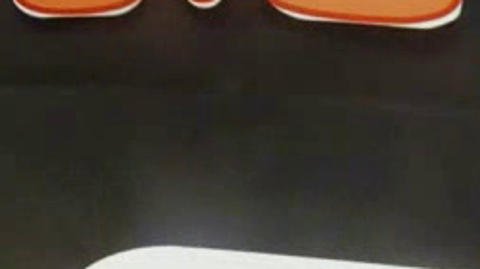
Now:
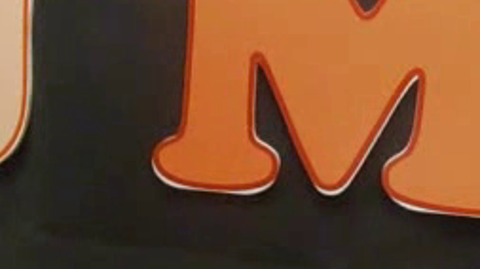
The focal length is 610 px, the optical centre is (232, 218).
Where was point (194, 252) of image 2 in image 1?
[72, 89]
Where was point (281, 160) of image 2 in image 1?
out of view
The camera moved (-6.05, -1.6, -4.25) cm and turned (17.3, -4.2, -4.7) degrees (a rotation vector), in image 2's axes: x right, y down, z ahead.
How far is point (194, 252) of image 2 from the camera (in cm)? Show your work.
Same point in image 1: (72, 89)
Lens distortion: too large to triangulate
Estimated depth: about 57.3 cm
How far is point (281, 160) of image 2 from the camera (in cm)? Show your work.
Same point in image 1: out of view, so can't triangulate
Estimated depth: about 51.6 cm
